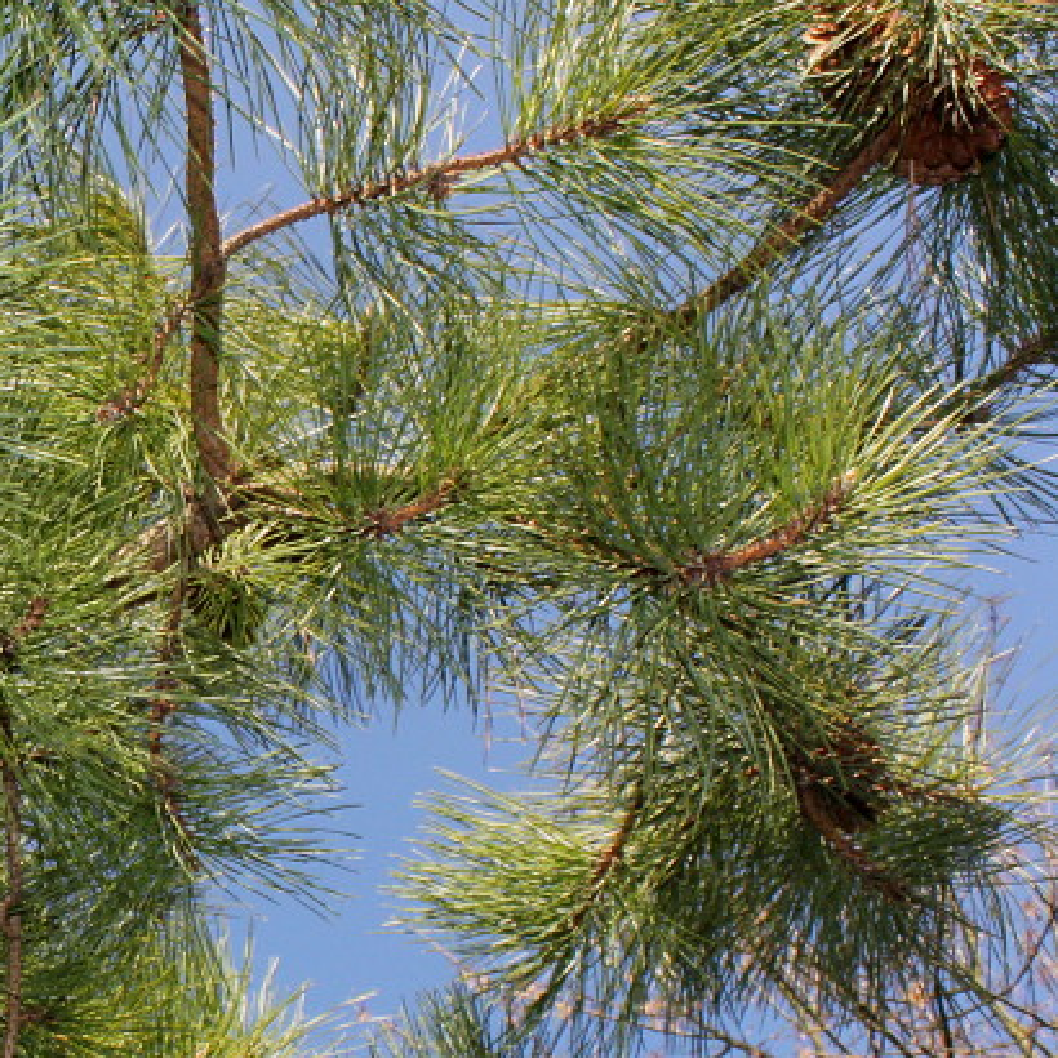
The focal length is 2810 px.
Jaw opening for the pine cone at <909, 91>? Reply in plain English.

Maybe 0.07 m.

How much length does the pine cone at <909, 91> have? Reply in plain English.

Somewhere around 0.13 m.

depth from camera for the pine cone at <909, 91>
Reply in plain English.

The pine cone at <909, 91> sits about 1.61 m away.

